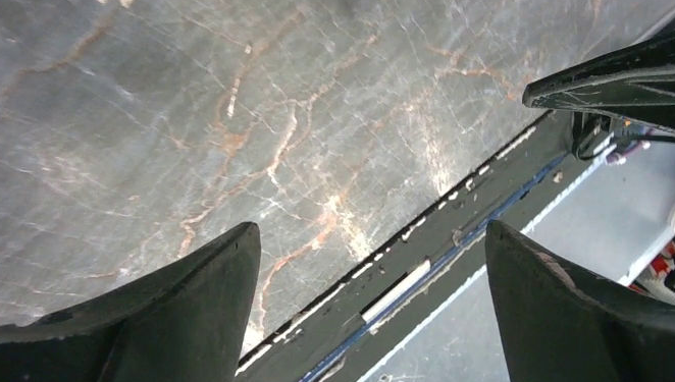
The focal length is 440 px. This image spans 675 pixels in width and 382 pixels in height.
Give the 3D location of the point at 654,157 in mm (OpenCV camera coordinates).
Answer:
(416, -44, 540)

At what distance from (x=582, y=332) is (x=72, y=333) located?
0.08 meters

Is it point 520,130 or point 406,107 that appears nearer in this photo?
point 406,107

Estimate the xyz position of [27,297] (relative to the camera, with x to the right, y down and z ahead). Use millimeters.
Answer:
(-129, 44, 196)

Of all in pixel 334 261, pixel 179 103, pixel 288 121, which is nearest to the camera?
pixel 179 103

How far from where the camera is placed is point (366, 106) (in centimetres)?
24.3

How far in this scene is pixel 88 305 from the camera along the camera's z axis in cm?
8.7

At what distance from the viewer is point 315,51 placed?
21.0 centimetres

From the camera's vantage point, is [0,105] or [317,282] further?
[317,282]

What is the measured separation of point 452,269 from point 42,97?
12.37 inches

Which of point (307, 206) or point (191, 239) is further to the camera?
point (307, 206)

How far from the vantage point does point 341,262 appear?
0.976 ft

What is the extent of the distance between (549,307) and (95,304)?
0.09 m

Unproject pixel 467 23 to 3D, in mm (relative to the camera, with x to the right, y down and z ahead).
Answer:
(78, -100, 254)

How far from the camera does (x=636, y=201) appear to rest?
58.2 cm

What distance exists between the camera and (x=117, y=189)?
0.19 meters

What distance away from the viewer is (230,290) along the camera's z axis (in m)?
0.12

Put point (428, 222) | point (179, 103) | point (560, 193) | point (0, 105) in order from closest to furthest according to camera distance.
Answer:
point (0, 105), point (179, 103), point (428, 222), point (560, 193)

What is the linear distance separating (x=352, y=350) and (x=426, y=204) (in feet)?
0.43

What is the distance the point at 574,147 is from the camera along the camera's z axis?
15.48 inches

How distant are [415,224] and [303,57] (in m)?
0.16

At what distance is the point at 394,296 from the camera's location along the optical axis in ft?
1.16

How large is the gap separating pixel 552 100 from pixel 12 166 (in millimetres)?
201
